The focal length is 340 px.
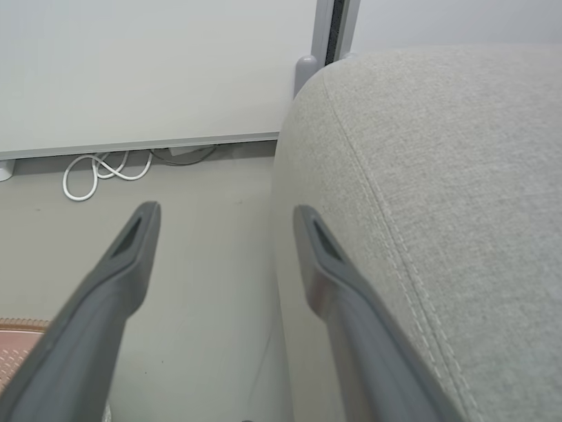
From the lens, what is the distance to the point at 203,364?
1.487 feet

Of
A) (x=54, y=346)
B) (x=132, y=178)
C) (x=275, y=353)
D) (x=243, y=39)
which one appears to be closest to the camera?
(x=54, y=346)

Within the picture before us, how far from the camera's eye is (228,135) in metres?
0.701

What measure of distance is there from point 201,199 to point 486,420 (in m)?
0.599

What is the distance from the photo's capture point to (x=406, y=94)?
0.916ft

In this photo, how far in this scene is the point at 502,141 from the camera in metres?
0.223

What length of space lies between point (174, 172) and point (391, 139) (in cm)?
57.8

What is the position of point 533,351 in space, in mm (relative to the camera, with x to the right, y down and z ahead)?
(96, 54, 142)

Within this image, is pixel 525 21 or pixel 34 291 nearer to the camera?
pixel 34 291

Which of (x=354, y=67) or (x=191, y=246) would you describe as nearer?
(x=354, y=67)

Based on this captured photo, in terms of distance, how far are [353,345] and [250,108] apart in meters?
0.649

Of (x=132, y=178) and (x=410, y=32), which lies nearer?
(x=410, y=32)

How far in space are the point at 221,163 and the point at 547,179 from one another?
2.083 ft

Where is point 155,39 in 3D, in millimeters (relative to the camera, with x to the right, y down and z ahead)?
(-212, -294, 535)

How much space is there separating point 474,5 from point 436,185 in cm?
57.0

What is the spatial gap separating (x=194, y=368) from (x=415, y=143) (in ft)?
1.287

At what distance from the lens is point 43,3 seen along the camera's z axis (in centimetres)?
45.8

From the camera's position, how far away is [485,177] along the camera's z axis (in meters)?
0.204

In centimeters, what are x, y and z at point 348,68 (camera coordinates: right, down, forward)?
(6.7, -14.3, 34.3)

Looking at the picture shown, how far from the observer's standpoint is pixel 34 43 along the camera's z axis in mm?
493

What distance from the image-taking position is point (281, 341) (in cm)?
48.6

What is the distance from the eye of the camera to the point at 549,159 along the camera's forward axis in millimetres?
208

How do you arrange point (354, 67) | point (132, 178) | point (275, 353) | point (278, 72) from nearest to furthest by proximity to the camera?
1. point (354, 67)
2. point (275, 353)
3. point (278, 72)
4. point (132, 178)
